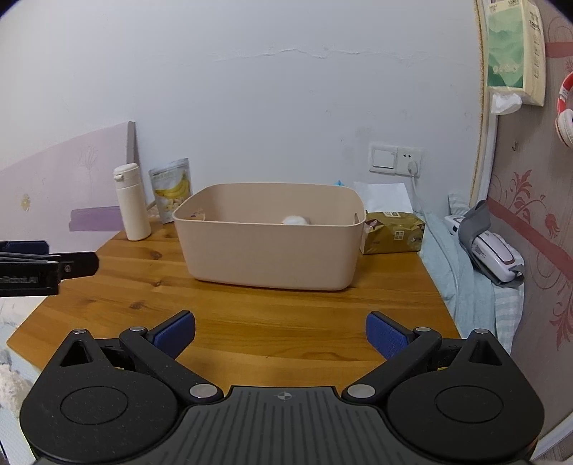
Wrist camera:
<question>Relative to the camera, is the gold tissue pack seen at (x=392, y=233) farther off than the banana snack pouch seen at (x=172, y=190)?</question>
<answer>No</answer>
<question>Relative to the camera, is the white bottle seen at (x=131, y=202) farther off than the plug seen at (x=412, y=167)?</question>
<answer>No</answer>
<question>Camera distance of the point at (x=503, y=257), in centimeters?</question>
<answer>47.7 cm from the camera.</answer>
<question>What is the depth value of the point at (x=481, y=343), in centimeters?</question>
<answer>Somewhere near 7.3 cm.</answer>
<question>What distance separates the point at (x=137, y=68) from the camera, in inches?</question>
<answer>25.6 in or so.</answer>
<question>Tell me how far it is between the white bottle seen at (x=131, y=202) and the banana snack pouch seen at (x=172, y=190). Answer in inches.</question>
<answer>That's roughly 5.3 in.</answer>
